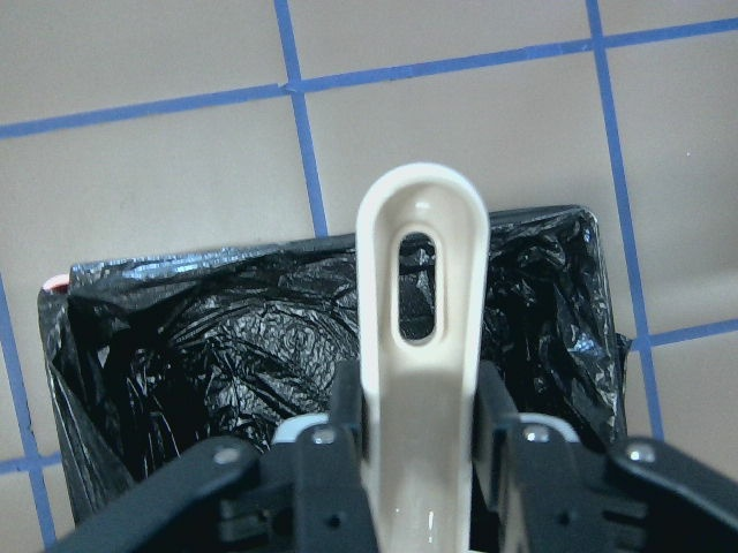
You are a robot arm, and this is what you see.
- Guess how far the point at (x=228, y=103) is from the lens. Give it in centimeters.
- 41.7 centimeters
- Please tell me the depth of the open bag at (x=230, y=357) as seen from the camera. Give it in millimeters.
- 383 millimeters
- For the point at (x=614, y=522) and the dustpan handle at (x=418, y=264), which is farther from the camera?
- The dustpan handle at (x=418, y=264)
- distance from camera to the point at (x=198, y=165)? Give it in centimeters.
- 41.6 centimeters
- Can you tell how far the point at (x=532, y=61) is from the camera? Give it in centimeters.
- 42.9 centimeters
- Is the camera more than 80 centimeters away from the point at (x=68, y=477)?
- No
